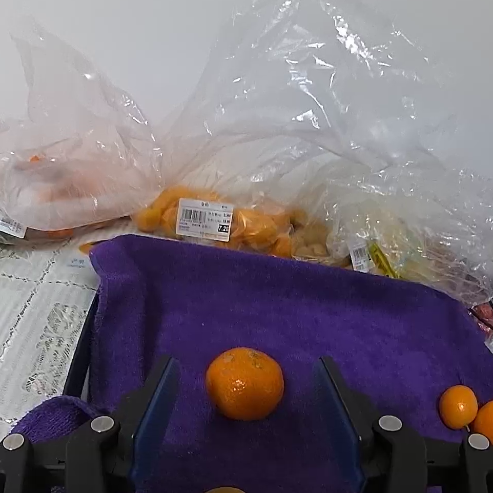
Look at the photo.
Distance of the mandarin from the lens in cm?
Answer:
15.4
Distance of the purple towel from the lens in cm?
Answer:
25.8
How wide does the hand have to open to take the mandarin in cm?
Answer:
4.2
